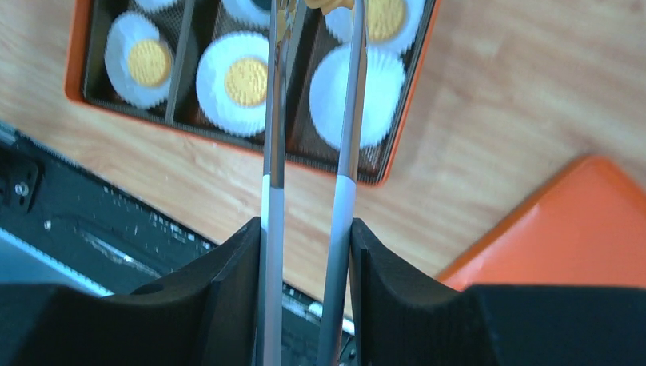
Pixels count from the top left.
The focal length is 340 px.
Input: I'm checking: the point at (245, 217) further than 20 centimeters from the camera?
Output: Yep.
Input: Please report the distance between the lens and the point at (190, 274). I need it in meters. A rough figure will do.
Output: Around 0.08 meters.
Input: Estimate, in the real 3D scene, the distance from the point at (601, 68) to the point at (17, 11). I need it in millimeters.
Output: Around 606 millimeters.
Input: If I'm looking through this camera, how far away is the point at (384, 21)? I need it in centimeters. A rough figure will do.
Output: Around 30 centimeters.
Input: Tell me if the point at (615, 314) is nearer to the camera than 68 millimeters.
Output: Yep.
